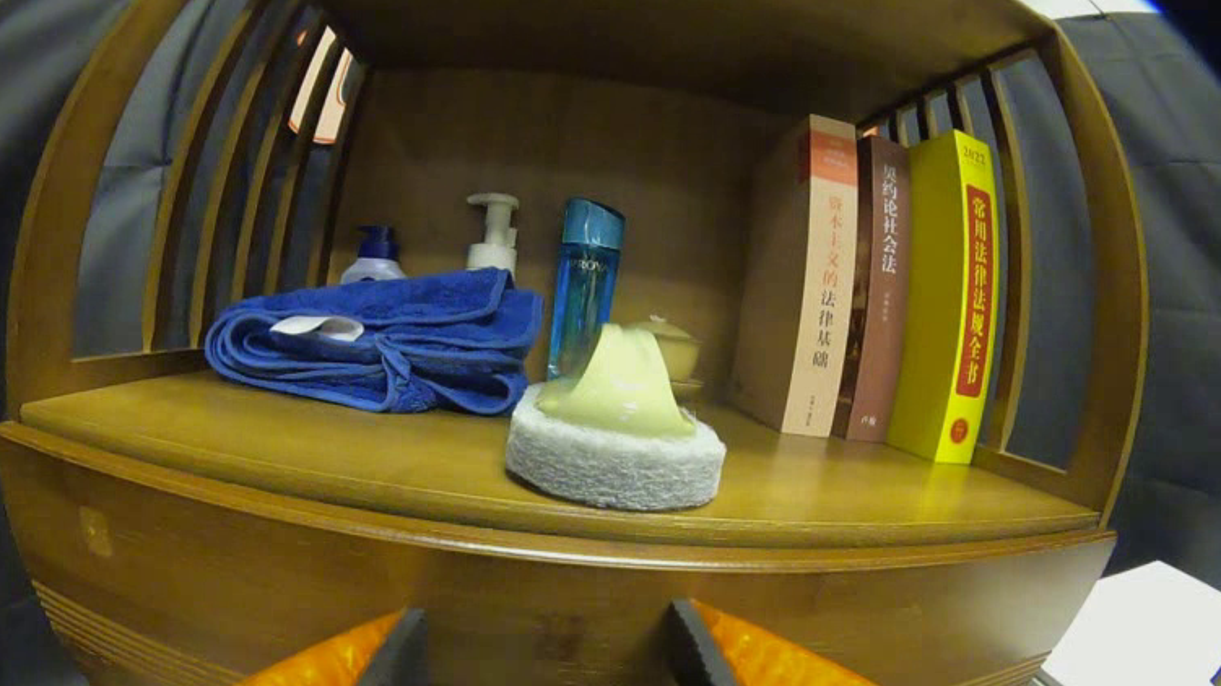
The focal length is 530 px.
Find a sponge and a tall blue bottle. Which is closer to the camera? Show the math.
Sponge: at (615, 470), depth ≈ 17.0 cm
Tall blue bottle: at (592, 226), depth ≈ 43.1 cm
Comparison: 17.0 < 43.1
Closer to the camera: sponge
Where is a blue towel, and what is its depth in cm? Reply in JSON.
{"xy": [441, 348], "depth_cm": 26.9}
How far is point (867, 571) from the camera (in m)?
0.146
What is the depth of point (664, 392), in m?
0.186
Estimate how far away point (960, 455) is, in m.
0.291
